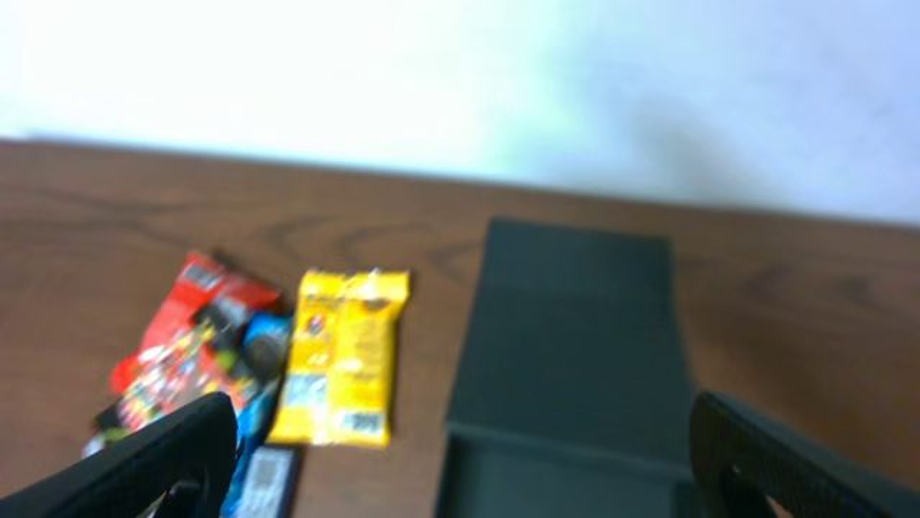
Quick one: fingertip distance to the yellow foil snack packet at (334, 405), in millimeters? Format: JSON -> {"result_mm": 366}
